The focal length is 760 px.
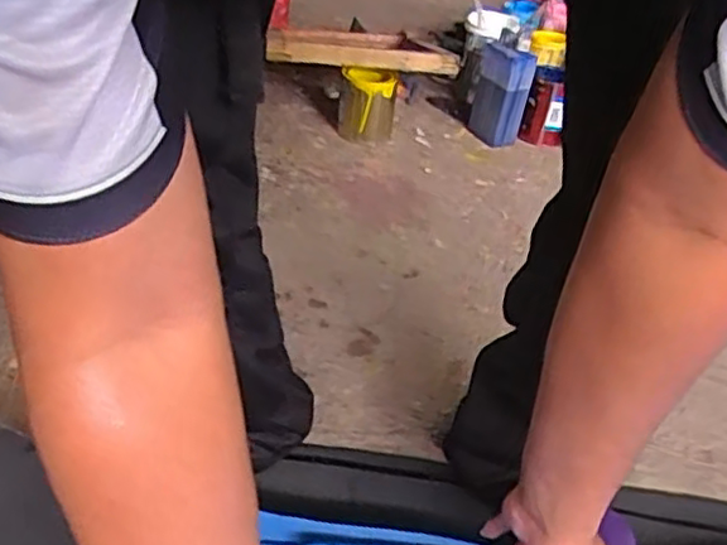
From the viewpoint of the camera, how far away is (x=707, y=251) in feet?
1.240

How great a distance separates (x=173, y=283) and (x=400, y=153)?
3.730 feet

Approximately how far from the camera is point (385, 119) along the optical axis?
4.686 ft

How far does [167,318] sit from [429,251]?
884 mm

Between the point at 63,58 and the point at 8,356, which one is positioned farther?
the point at 8,356

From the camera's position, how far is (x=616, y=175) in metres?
0.410

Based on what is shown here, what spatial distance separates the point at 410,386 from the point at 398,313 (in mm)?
137

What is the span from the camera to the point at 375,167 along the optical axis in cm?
138.7

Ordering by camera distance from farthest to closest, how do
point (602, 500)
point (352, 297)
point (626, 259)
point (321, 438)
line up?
point (352, 297) > point (321, 438) > point (602, 500) > point (626, 259)

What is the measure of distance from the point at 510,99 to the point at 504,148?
0.323ft

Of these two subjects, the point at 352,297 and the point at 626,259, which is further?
the point at 352,297

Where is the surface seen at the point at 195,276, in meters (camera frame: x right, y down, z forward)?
(-0.076, 0.002, 0.340)

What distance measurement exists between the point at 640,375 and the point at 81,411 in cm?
30.0

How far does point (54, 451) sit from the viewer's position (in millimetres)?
320

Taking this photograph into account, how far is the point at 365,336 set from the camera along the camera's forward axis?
1032 mm

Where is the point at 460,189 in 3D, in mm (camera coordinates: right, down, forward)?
(172, -147, 1350)

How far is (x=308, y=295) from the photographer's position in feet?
3.469

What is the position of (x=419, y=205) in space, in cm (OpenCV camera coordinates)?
(9.6, -11.6, 130.0)

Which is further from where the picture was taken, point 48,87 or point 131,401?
point 131,401

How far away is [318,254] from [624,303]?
755 millimetres

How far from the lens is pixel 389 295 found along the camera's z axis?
43.53 inches

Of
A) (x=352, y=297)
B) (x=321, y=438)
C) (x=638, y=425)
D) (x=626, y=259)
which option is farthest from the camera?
(x=352, y=297)

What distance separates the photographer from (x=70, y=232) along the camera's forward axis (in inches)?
11.12
